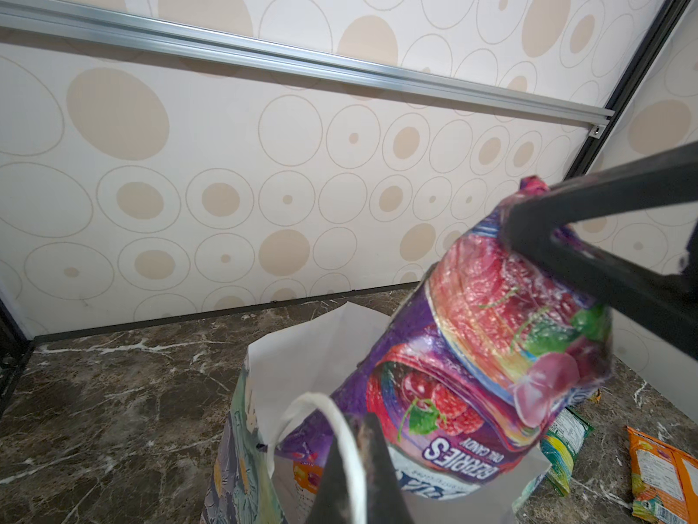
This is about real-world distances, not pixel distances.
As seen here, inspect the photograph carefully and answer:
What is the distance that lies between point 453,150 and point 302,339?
21.32 inches

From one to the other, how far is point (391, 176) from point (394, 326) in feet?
1.68

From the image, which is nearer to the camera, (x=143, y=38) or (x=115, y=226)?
(x=143, y=38)

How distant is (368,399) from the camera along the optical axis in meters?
0.13

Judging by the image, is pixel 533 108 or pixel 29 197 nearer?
pixel 29 197

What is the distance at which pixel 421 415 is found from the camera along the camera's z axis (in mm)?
118

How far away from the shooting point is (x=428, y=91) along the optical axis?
482 mm

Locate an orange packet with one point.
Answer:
(309,476)

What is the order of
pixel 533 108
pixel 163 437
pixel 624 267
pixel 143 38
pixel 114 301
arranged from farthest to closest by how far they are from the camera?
1. pixel 533 108
2. pixel 114 301
3. pixel 163 437
4. pixel 143 38
5. pixel 624 267

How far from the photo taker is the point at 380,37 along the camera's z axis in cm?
44.5

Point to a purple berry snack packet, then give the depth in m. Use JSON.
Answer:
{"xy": [485, 363], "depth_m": 0.109}

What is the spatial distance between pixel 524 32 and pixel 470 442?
2.195 ft

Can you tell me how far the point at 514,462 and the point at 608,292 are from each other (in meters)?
0.08

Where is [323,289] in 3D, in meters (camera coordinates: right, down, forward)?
(-0.059, 0.062, 0.702)

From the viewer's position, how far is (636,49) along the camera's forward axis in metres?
0.64

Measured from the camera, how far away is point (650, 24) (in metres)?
0.61

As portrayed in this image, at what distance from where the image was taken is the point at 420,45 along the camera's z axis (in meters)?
0.47

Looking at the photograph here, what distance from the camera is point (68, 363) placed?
459mm

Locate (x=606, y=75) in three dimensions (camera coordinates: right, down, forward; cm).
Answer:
(58.7, -39.7, 64.9)
